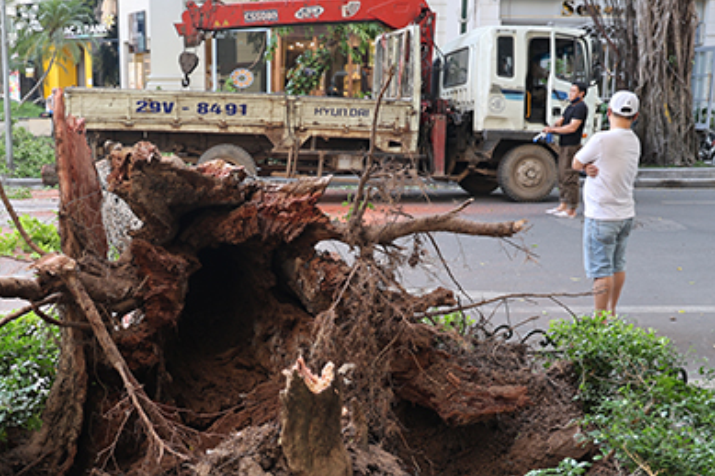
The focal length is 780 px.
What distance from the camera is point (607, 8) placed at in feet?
64.5

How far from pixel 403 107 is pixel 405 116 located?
0.16 metres

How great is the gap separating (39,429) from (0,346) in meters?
0.87

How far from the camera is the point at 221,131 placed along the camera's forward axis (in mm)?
13525

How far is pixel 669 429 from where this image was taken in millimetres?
3297

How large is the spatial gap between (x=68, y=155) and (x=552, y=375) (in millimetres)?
2746

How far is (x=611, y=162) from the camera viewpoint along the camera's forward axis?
629cm

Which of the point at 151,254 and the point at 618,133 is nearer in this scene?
the point at 151,254

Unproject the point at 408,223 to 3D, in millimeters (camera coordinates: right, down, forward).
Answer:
(237, -68, 3756)

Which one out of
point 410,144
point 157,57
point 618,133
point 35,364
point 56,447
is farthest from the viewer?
point 157,57

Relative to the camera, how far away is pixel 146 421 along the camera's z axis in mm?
2858

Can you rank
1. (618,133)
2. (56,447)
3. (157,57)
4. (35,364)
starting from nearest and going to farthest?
(56,447)
(35,364)
(618,133)
(157,57)

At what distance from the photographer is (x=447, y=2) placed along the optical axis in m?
24.2

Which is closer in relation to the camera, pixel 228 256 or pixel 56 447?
pixel 56 447

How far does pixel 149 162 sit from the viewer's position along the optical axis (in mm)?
3308

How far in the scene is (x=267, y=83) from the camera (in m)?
25.5

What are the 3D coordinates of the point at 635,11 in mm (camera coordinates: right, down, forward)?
(6417, -5271, 19370)

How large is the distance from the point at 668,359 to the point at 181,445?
266 centimetres

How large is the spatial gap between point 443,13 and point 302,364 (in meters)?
23.2

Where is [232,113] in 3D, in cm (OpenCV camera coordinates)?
(-219, -218, 1354)

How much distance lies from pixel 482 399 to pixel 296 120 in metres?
10.4

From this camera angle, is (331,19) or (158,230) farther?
(331,19)

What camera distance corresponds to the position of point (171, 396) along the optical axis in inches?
147
